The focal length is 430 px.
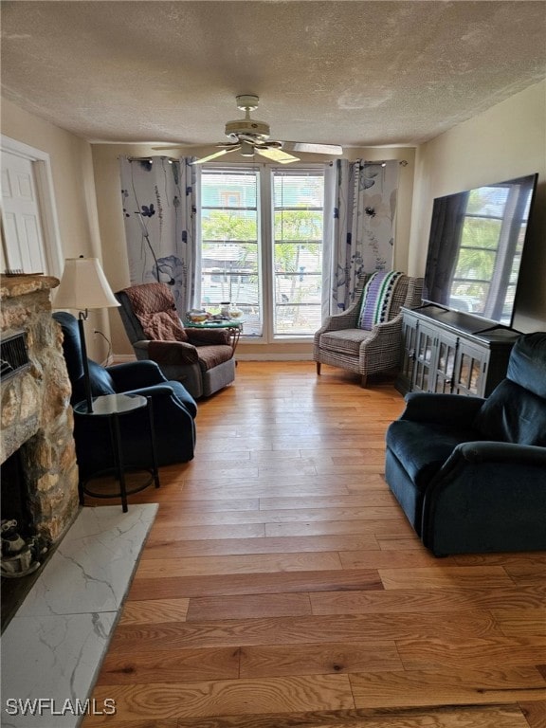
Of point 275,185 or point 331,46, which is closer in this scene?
point 331,46

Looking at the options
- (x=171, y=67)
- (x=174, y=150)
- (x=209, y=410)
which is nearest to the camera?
(x=171, y=67)

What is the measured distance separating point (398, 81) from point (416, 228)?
95.0 inches

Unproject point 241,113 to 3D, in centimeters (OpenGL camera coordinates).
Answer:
(-26, 204, -348)

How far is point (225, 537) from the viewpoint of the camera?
87.4 inches

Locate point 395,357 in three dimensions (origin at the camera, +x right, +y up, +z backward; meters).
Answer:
(1.27, 0.06, -4.43)

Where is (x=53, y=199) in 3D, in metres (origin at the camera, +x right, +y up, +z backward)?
(-1.97, 1.47, -3.85)

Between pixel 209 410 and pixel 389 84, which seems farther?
pixel 209 410

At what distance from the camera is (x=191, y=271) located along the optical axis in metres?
4.98

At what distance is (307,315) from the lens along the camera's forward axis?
214 inches

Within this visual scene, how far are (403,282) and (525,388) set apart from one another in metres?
2.47

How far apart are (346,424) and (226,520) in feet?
5.05

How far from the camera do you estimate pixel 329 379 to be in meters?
4.75

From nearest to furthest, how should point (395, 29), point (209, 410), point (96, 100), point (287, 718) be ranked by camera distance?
1. point (287, 718)
2. point (395, 29)
3. point (96, 100)
4. point (209, 410)

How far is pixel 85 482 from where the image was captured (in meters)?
2.64

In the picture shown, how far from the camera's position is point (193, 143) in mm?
4535

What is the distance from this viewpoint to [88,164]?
4.70 meters

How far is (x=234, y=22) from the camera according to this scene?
195 cm

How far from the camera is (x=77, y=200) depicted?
14.5ft

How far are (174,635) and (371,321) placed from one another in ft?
12.3

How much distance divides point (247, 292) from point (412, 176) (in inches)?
92.2

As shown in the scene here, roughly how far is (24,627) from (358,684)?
1296mm

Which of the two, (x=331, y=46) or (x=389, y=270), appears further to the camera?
(x=389, y=270)
